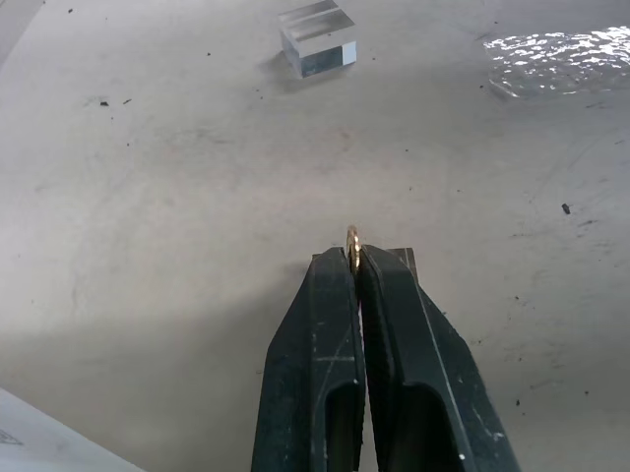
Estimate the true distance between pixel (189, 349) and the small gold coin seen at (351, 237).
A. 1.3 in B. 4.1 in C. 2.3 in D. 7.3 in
C.
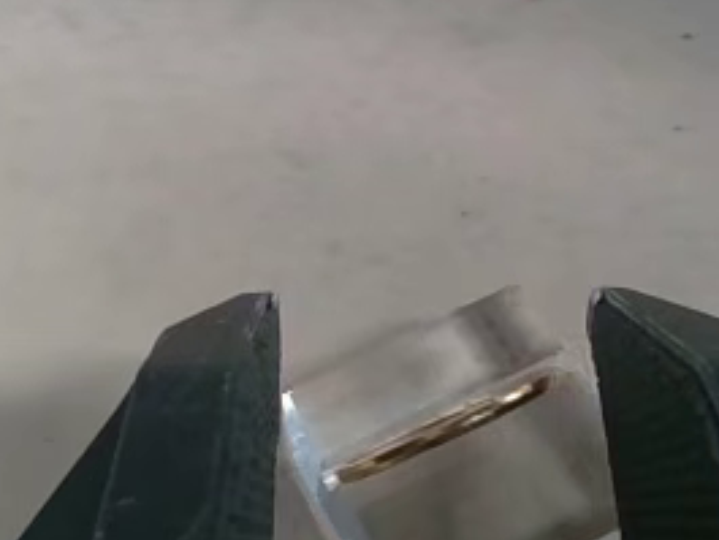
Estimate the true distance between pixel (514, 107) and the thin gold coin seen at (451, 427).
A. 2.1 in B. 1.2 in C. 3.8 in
A.
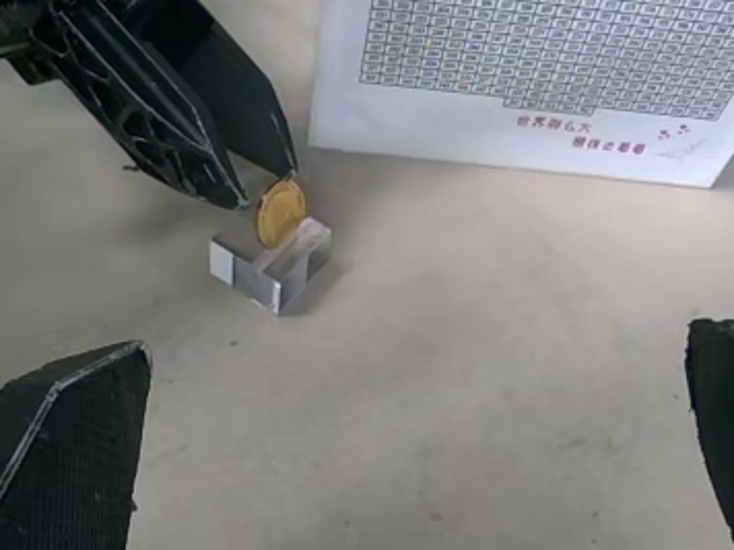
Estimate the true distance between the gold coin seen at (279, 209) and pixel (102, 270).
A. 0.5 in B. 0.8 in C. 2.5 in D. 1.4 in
C.
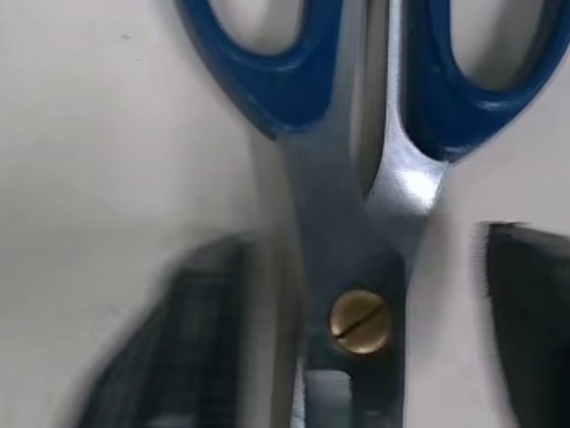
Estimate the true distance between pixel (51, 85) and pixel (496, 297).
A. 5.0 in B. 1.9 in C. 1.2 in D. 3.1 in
D.
